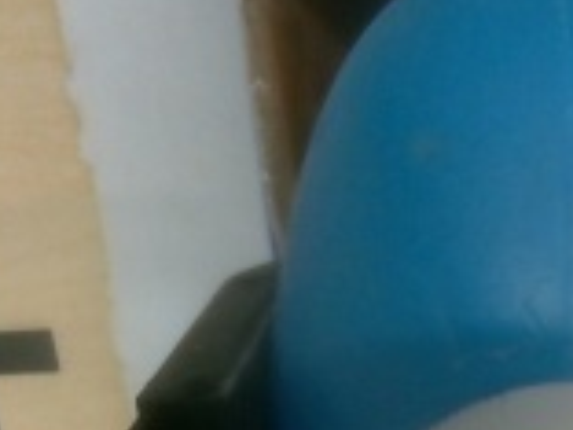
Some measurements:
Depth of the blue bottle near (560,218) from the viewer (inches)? Depth: 2.7in.
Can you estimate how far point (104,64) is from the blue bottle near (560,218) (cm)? Somewhere around 31.3cm.
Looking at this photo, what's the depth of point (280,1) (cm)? 16.6cm, roughly.
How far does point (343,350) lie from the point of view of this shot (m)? Estimated at 0.075m.
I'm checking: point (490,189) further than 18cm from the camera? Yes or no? No
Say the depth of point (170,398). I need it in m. 0.075m or so.
